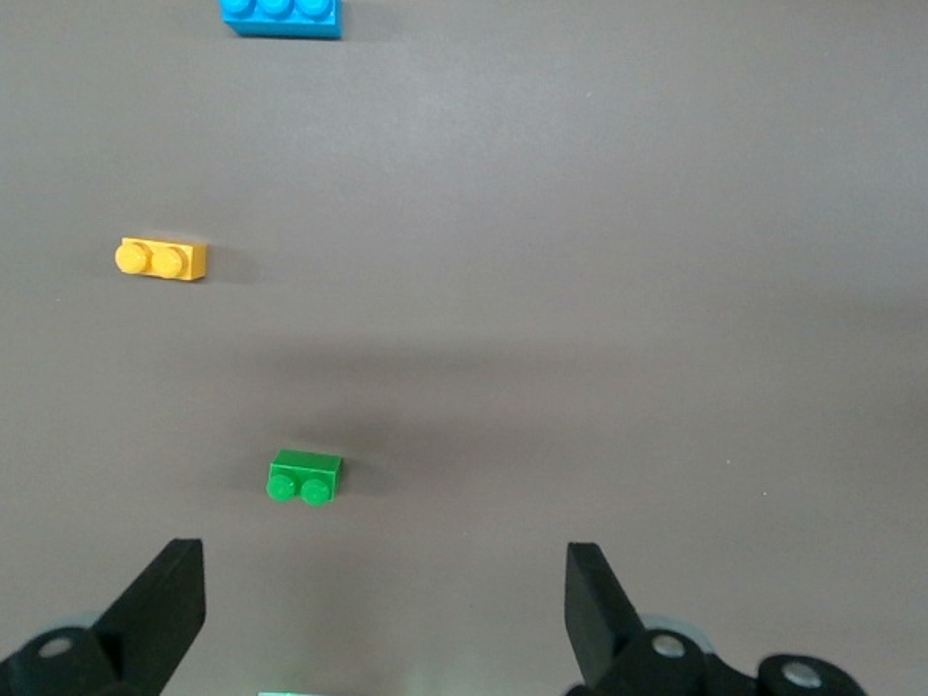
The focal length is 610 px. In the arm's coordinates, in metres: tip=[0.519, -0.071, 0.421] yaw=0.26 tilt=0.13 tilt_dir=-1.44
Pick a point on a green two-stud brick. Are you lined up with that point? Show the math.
Green two-stud brick: pixel (307, 475)
Going straight down, the gripper lands at: (423, 293)
Gap right in the picture: about -0.112 m
Gap up in the picture: about -0.165 m
Picture right, in the arm's axes = (cos(yaw), sin(yaw)) = (cos(0.26), sin(0.26)) = (0.966, 0.257)
Picture up, in the arm's axes = (-sin(yaw), cos(yaw)) = (-0.257, 0.966)
Move = gap right * picture right + gap up * picture up = -0.112 * (0.966, 0.257) + (-0.165) * (-0.257, 0.966) = (-0.066, -0.188) m
New position = tip + move = (0.519, -0.071) + (-0.066, -0.188) = (0.453, -0.259) m
Distance to move = sqrt((-0.066)^2 + (-0.188)^2) = 0.199 m
Lined up (within 0.02 m)? 0.199 >= 0.02, so no
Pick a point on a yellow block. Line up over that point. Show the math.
Yellow block: pixel (166, 260)
Going straight down, the gripper lands at: (423, 293)
Gap right in the picture: about -0.221 m
Gap up in the picture: about 0.041 m
Picture right, in the arm's axes = (cos(yaw), sin(yaw)) = (cos(0.26), sin(0.26)) = (0.966, 0.257)
Picture up, in the arm's axes = (-sin(yaw), cos(yaw)) = (-0.257, 0.966)
Move = gap right * picture right + gap up * picture up = -0.221 * (0.966, 0.257) + 0.041 * (-0.257, 0.966) = (-0.224, -0.017) m
New position = tip + move = (0.519, -0.071) + (-0.224, -0.017) = (0.295, -0.088) m
Distance to move = sqrt((-0.224)^2 + (-0.017)^2) = 0.225 m
Lined up before moving (within 0.02 m)? 0.225 >= 0.02, so no
